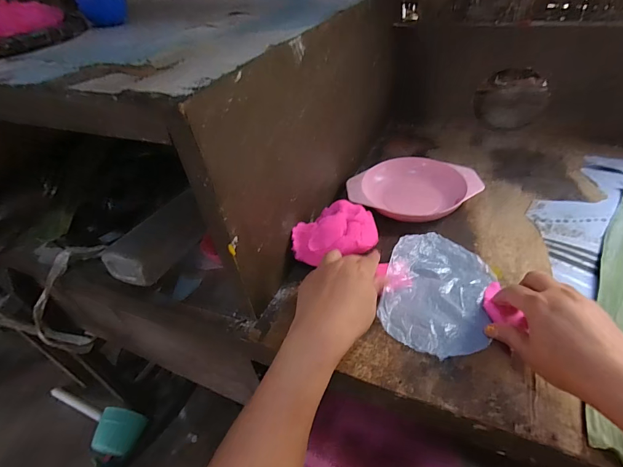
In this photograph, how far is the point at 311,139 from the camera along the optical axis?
0.413 meters

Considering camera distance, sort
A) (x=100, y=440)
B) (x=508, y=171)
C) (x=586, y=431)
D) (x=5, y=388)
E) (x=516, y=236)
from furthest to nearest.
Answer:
(x=5, y=388), (x=100, y=440), (x=508, y=171), (x=516, y=236), (x=586, y=431)

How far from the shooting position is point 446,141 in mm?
633

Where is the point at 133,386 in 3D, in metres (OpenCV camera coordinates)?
(-0.506, 0.436, 1.039)

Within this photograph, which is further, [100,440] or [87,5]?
[100,440]

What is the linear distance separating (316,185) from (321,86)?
0.390 feet

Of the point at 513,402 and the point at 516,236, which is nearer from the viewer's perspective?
the point at 513,402

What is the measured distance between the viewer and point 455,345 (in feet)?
1.083

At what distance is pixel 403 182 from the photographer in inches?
20.44

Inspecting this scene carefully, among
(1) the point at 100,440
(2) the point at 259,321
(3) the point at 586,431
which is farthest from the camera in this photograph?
(1) the point at 100,440

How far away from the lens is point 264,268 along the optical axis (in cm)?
37.6

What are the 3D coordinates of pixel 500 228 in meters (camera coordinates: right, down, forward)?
(0.252, -0.007, 0.452)

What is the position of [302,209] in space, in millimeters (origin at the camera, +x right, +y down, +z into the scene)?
(-9, -29, 430)

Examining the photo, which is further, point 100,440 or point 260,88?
point 100,440

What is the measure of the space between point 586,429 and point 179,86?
40.3 cm

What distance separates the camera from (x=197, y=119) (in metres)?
0.243

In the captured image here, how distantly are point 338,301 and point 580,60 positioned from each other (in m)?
0.734

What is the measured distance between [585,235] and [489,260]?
0.133m

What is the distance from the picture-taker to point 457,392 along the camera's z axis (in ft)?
0.980

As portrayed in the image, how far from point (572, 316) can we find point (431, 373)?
0.125 meters

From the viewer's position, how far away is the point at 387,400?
21.97 inches

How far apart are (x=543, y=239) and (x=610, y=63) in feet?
1.596

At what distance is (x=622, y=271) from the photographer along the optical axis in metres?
0.370
